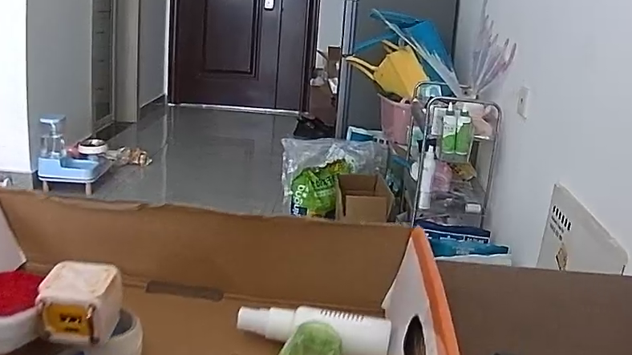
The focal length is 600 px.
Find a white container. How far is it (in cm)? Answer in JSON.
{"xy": [366, 337], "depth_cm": 35.2}
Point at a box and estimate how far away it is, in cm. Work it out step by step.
Pixel: (362, 196)
Endpoints: (335, 198), (393, 198)
Apparent size = 393 − 335 = 58 px
Physical size ≈ 21.1 cm
Depth = focal length × physical size ÷ apparent size = 600 × 21.1 ÷ 58 = 218.3 cm
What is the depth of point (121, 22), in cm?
371.1
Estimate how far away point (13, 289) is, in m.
0.319
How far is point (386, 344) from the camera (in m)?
0.350
